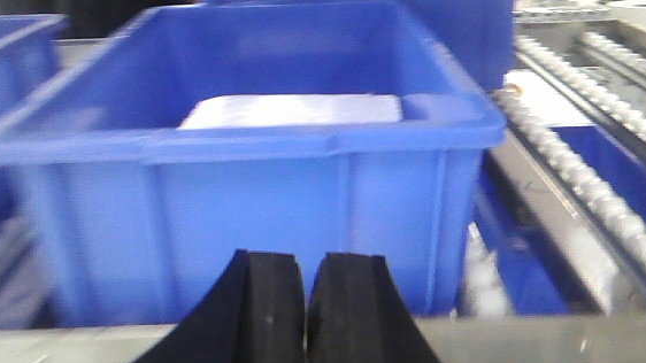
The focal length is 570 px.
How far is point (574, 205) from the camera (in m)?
0.65
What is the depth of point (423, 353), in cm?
9.1
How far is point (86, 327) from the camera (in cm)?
44.2
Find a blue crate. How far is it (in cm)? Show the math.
Position in the image: (141, 205)
Edges: (13, 170), (481, 153)
Apparent span = √((481 - 13)² + (170 - 153)²) = 468 px
Physical span ≈ 31.5 cm
Distance = focal length · physical span / apparent span = 570 · 31.5 / 468 = 38.4 cm
